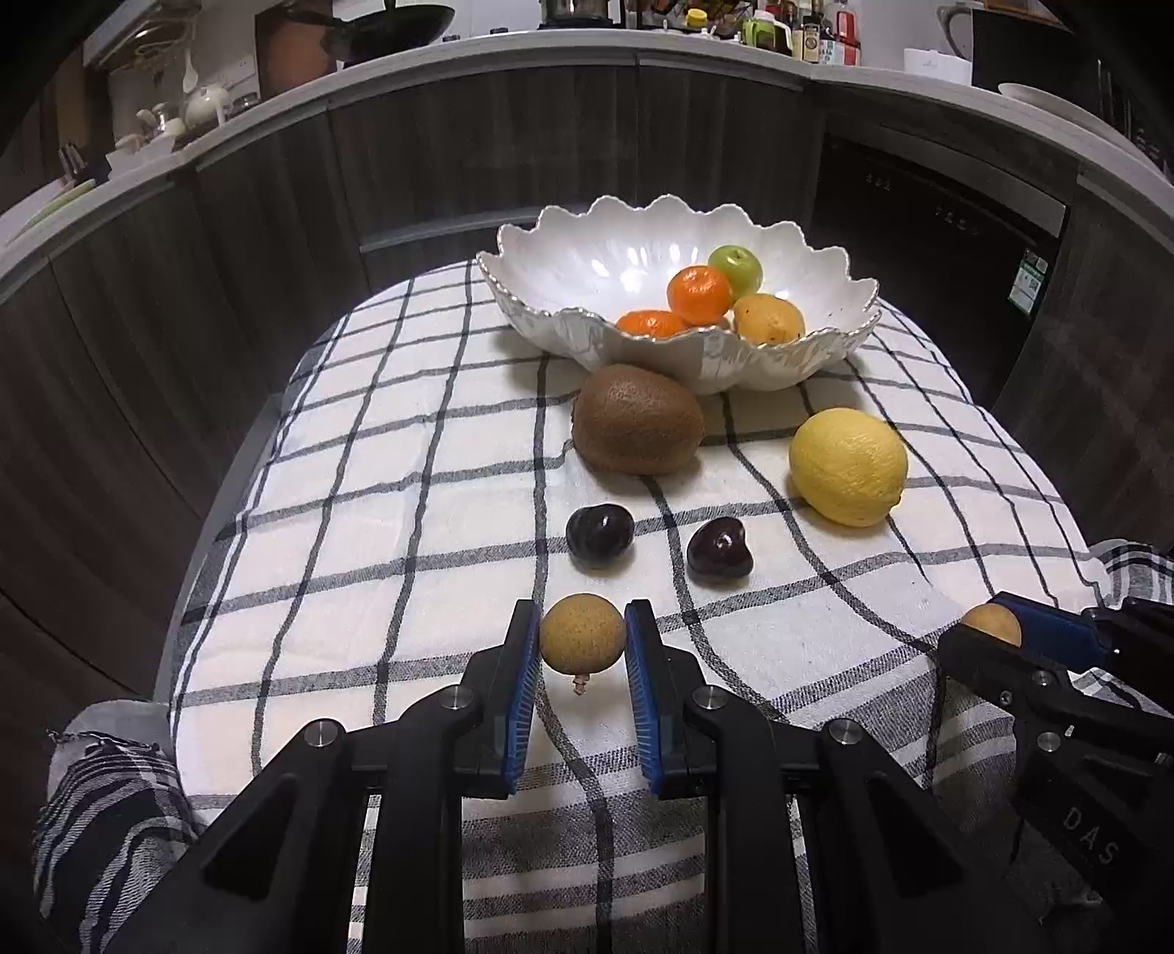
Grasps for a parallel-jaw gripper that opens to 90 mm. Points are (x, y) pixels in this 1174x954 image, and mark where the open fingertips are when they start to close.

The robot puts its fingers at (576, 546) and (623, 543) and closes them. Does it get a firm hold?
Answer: No

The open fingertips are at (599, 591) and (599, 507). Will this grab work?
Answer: Yes

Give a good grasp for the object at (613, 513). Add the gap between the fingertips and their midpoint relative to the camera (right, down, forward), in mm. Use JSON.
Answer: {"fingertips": [[537, 558], [659, 528]], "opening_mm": 54, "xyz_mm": [8, 19, 192]}

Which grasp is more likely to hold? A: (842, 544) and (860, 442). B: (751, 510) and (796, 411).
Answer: A

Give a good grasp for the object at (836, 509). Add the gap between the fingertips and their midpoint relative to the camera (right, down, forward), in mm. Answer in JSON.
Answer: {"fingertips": [[769, 440], [909, 520]], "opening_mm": 83, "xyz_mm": [126, -9, 193]}

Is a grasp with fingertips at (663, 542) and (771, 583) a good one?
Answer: Yes

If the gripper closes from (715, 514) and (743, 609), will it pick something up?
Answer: Yes

